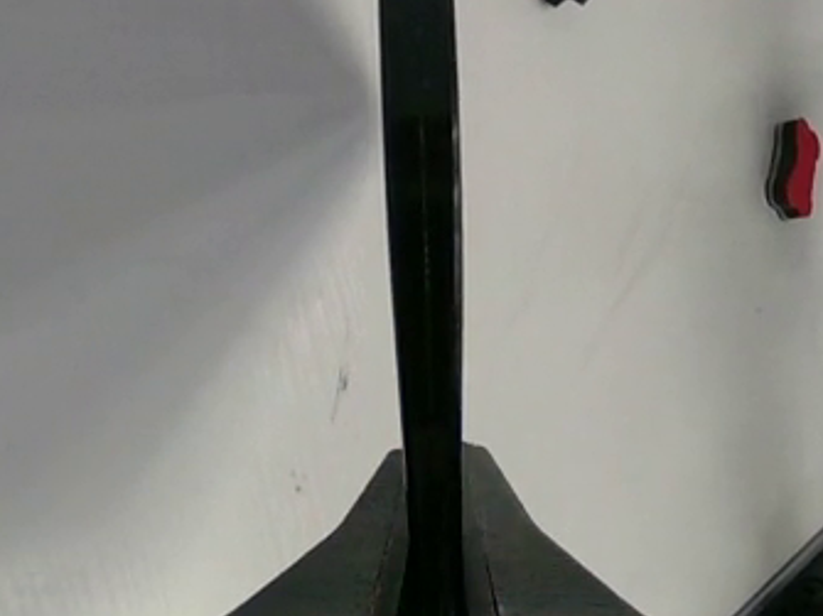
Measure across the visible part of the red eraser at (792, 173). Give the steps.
True size ~ 7.2 cm
Edge pixels: (786, 219), (800, 122)
Size in the image = sqrt((800 - 786)**2 + (219 - 122)**2) = 98 px
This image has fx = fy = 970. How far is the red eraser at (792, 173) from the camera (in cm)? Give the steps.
Distance from the camera = focal length * true size / size in the image = 970 * 7.2 / 98 = 71.3 cm
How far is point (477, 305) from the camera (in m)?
0.461
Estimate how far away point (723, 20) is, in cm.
66.0
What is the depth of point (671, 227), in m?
0.596
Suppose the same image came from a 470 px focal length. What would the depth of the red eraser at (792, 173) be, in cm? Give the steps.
Distance from the camera = focal length * true size / size in the image = 470 * 7.2 / 98 = 34.5 cm
